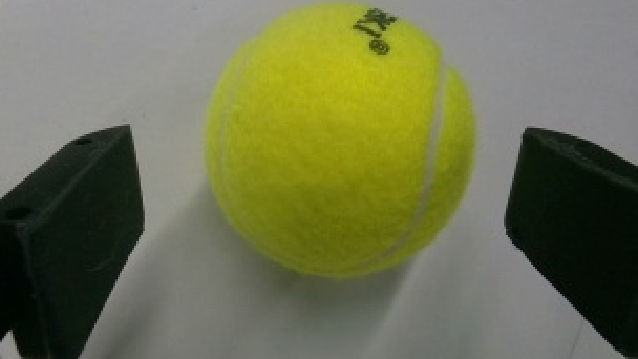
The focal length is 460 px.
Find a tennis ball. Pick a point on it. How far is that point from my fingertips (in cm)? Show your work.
Where the fingertips would meet: at (315, 171), depth ~ 10.8 cm
Tennis ball: at (341, 118), depth ~ 8.6 cm
Ahead = object depth - fingertip depth = 8.6 - 10.8 = -2.2 cm
Right of the fingertips ~ 0.4 cm
Down from the fingertips ~ -0.9 cm
Straight-line distance = sqrt(ahead**2 + right**2 + down**2) = sqrt((-2.2)**2 + 0.4**2 + (-0.9)**2) = 2.4 cm
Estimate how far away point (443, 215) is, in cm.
10.2
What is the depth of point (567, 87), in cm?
19.6
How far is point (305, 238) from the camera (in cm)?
9.6
